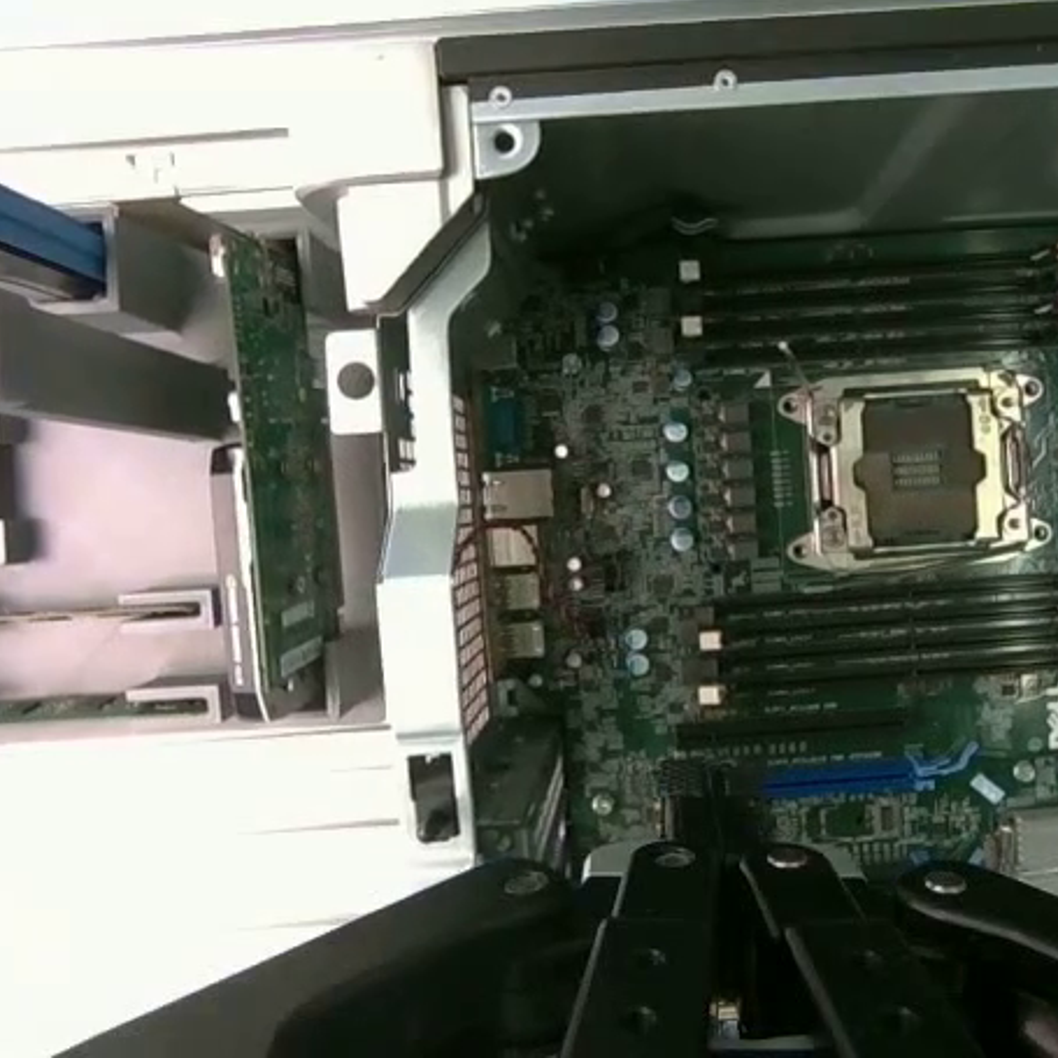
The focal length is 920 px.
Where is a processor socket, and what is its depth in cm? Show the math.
Pixel: (914, 466)
Endpoints: (810, 476), (1025, 462)
Apparent size = √((1025 − 810)² + (476 − 462)²) = 215 px
True size ≈ 8.4 cm
Distance from the camera = focal length × true size / apparent size = 920 × 8.4 / 215 = 35.9 cm
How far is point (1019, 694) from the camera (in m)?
0.357
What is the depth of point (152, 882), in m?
0.373
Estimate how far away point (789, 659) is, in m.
0.353
